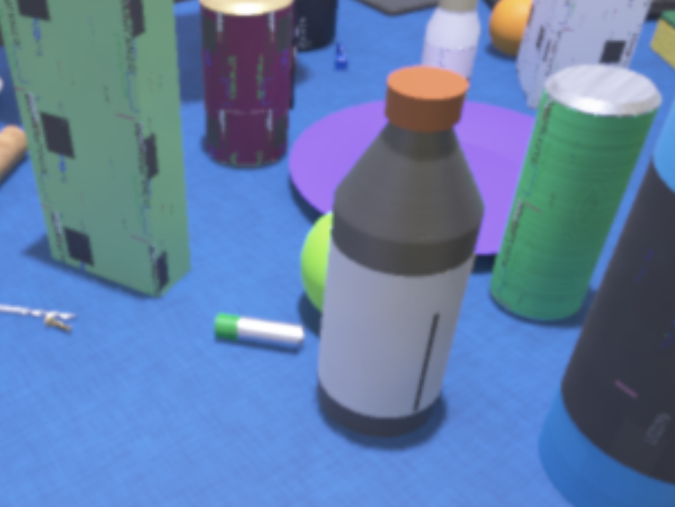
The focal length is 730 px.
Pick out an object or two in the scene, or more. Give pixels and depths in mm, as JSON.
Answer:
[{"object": "bottle", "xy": [400, 261], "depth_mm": 308}]

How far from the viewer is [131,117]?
380mm

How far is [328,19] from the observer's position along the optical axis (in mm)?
773

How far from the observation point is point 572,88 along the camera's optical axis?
15.37 inches

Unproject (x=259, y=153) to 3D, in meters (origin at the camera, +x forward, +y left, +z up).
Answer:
(0.576, 0.063, 0.076)

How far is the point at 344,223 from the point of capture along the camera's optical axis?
31.4 centimetres

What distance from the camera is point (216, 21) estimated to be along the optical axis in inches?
20.53

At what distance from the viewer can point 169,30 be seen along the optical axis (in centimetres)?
38.1

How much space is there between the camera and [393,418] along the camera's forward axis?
363 mm

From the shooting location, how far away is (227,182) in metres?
0.565
